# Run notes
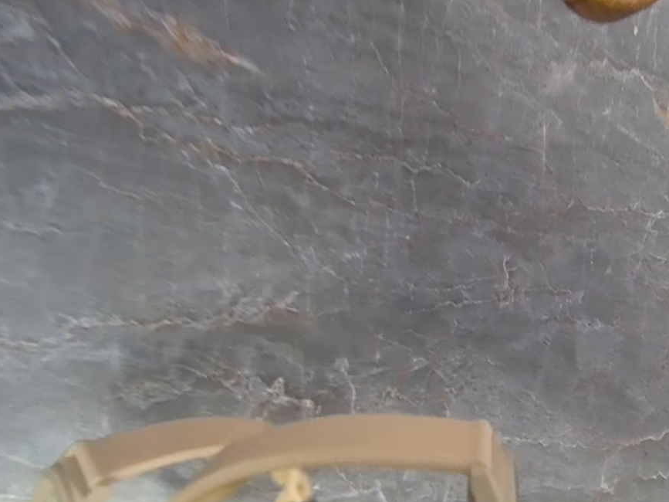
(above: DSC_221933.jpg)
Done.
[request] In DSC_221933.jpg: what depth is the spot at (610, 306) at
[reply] 249 mm
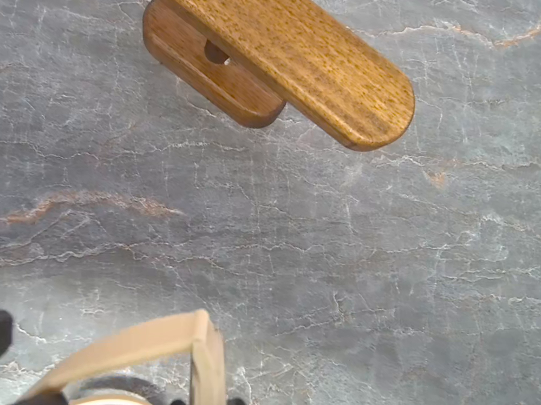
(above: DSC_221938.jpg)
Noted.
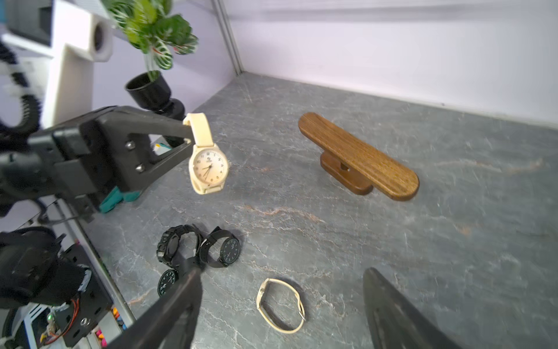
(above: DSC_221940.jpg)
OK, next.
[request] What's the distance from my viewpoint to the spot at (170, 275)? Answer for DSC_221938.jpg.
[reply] 247 mm
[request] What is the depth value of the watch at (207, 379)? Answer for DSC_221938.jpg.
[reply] 83 mm
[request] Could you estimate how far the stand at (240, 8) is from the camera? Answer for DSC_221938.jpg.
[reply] 221 mm
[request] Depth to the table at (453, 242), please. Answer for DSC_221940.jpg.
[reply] 307 mm
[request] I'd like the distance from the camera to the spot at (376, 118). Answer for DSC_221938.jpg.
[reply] 234 mm
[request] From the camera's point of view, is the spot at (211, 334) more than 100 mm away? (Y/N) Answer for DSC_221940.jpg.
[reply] Y
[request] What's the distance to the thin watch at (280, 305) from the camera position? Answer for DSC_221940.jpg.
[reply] 298 mm
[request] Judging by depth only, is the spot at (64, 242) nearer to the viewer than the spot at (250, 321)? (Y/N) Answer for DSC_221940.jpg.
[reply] N
